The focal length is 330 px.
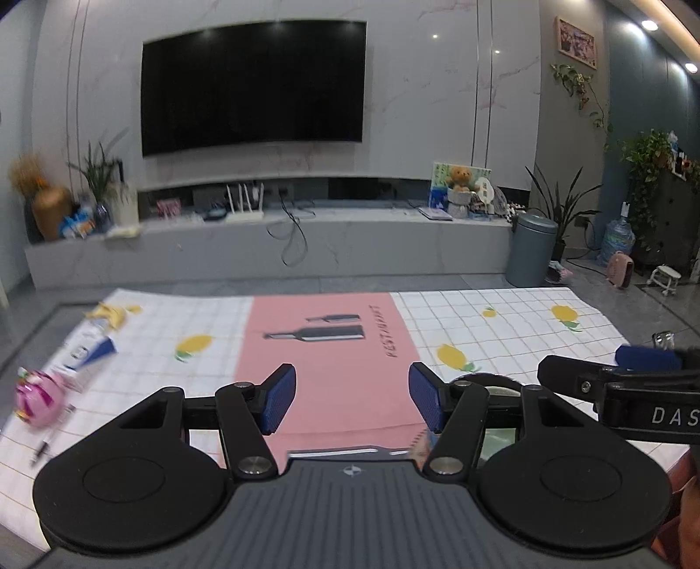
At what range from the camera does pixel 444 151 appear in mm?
1732

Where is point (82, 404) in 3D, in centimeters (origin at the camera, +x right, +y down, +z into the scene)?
(-42.1, 17.3, 36.0)

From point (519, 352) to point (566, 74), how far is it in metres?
2.25

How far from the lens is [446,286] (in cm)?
168.3

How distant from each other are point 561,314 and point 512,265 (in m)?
1.16

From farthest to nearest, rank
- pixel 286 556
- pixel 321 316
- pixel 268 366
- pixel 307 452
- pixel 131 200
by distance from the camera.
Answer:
1. pixel 131 200
2. pixel 321 316
3. pixel 268 366
4. pixel 307 452
5. pixel 286 556

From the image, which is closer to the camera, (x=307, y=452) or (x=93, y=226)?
(x=307, y=452)

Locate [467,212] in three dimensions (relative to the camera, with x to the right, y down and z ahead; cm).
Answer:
(67.7, -47.0, 177.9)

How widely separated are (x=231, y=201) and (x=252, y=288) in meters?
0.52

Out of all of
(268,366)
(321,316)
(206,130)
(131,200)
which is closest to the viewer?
(268,366)

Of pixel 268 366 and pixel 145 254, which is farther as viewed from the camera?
pixel 145 254

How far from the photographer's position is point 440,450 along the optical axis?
0.07m

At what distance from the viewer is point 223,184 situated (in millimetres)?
1662

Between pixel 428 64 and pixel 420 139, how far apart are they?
1.546 feet

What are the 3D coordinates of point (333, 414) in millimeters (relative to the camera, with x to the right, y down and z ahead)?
(-23, 160, 414)

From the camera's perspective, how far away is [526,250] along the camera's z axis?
1589 mm

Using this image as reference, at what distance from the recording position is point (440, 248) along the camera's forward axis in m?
1.73

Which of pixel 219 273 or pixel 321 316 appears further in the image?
pixel 219 273

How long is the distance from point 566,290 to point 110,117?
2.33 meters

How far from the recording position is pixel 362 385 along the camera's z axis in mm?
465

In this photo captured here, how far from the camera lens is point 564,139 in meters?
1.73

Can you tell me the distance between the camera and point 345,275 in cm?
173.3

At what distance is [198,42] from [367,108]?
1.00 m
